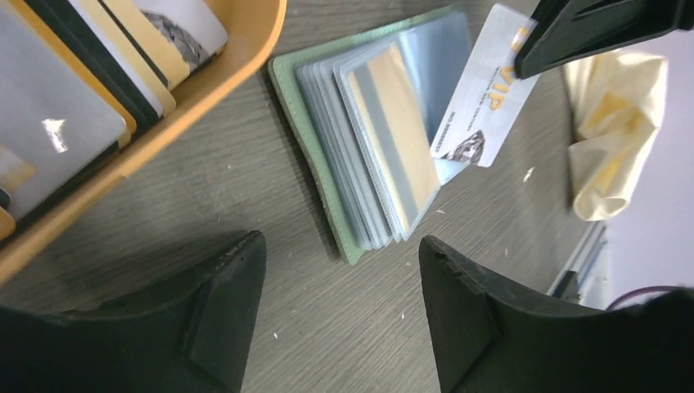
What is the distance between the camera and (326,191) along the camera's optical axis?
0.554 feet

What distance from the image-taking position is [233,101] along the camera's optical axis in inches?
5.57

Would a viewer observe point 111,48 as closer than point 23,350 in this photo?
No

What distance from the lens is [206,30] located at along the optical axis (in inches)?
4.74

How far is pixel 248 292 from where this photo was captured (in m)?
0.122

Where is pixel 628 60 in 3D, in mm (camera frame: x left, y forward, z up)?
(-323, 401, 158)

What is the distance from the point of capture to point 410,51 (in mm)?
194

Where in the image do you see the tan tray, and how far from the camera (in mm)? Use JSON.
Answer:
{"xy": [205, 91], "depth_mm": 100}

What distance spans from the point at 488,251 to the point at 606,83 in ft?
0.958

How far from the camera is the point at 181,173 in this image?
0.129 meters

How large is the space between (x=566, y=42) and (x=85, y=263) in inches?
9.52

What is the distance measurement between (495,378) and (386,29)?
182 millimetres

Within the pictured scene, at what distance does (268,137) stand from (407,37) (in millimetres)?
100

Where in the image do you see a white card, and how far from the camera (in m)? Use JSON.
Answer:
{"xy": [484, 98], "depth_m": 0.205}

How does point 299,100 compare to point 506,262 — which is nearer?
point 299,100

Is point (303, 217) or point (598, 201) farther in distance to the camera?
point (598, 201)

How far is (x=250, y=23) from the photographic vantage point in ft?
0.379

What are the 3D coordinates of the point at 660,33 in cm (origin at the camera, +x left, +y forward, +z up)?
(-16.7, 18.7, 8.8)

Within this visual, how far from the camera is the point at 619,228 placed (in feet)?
1.997
